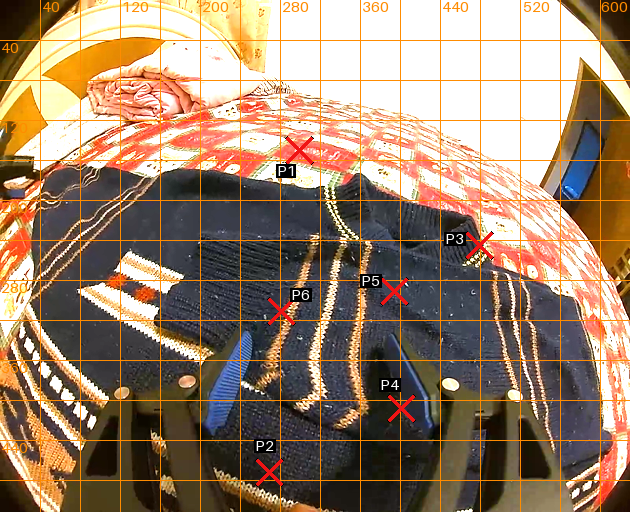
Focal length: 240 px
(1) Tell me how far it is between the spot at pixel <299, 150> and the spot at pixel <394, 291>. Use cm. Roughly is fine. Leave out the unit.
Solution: 25
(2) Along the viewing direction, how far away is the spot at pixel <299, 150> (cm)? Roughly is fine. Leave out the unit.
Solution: 30
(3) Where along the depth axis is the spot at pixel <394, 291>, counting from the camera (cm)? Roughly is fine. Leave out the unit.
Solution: 14
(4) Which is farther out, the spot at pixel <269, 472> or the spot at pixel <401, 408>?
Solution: spot at pixel <401, 408>
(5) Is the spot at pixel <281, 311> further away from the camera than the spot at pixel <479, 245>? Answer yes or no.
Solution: no
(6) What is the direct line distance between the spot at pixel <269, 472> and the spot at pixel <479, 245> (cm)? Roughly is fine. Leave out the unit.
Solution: 22
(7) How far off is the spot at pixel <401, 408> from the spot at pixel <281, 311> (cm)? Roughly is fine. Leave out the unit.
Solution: 8
